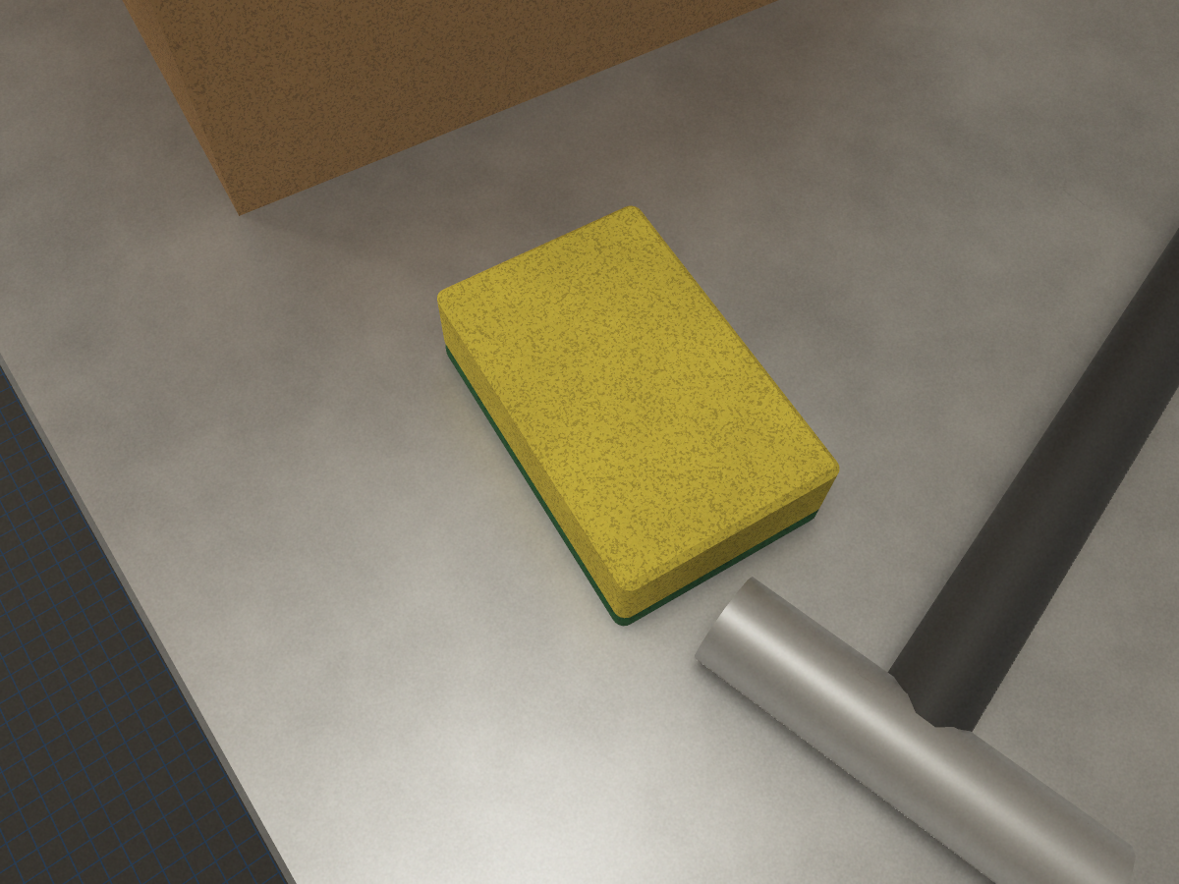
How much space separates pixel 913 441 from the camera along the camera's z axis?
322mm

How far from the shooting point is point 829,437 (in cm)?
32.2

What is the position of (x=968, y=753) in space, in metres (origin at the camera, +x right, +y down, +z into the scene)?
(0.092, 0.076, 0.253)

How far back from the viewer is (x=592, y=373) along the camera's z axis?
0.29 metres

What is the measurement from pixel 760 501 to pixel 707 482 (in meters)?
0.01

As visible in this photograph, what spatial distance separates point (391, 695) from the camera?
28.2 centimetres

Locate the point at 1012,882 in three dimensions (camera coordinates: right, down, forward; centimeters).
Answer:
(10.0, 10.4, 24.7)

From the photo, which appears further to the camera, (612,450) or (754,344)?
(754,344)

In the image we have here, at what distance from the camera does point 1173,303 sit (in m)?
0.32

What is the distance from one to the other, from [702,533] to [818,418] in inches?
2.95

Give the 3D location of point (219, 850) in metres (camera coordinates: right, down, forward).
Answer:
(-0.323, 0.357, 0.912)

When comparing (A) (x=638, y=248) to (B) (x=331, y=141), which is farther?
(B) (x=331, y=141)

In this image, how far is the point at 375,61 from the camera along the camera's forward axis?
1.096 feet

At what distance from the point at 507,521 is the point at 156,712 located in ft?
2.60

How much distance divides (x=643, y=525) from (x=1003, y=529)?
100 mm

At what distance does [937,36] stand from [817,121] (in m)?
0.07

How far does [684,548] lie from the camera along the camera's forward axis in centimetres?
26.9

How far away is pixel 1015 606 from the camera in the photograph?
0.891 feet

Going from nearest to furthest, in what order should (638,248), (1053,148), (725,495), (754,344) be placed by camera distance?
(725,495) < (638,248) < (754,344) < (1053,148)

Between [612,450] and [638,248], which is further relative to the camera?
[638,248]

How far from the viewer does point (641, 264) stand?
311mm

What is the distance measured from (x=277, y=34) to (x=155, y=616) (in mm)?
172

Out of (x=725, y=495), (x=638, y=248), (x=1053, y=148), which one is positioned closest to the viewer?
(x=725, y=495)
